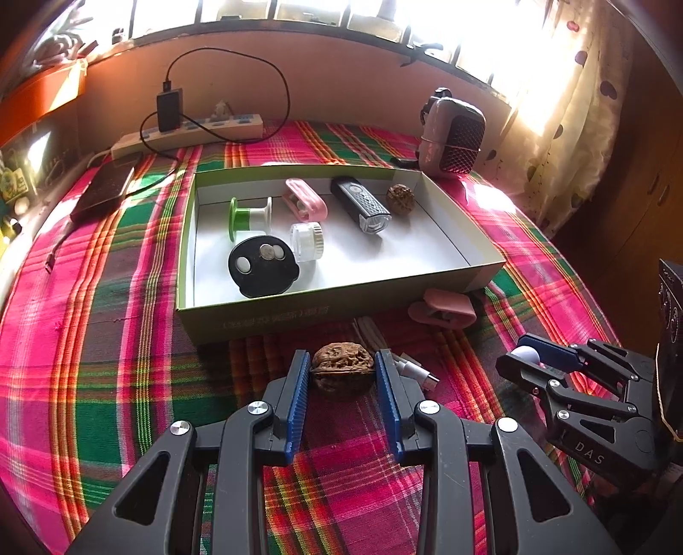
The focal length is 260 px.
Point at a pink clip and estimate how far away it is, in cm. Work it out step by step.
Pixel: (307, 205)
Opposite edges: (291, 210), (314, 191)
Size in the image = √((314 - 291)² + (210 - 191)²) = 30 px
True size ≈ 2.5 cm
Distance from the camera = focal length × true size / size in the image = 260 × 2.5 / 30 = 21.7 cm
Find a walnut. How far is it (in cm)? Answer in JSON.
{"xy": [399, 197], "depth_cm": 24.5}
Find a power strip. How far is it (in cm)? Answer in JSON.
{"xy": [238, 128], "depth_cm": 32.2}
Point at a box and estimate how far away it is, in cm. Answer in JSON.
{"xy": [435, 245], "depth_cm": 24.1}
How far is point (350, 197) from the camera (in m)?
0.22
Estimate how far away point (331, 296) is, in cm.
13.9
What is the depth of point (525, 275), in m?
0.26
